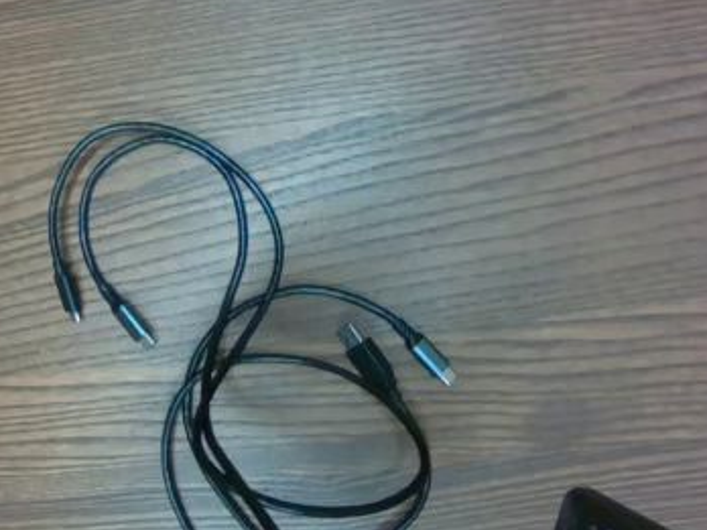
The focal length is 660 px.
From the lens, point (307, 423) is about 363mm away.
Judging by eye, point (669, 244) is 377mm from the camera.
Measured from the camera, point (1, 39) is 346mm away.
Point (165, 39) has a depth from the camera of 354mm.
From the lens, point (110, 520) is about 354mm away.
Seen from the camera, point (549, 177) lies at a depth of 372mm.
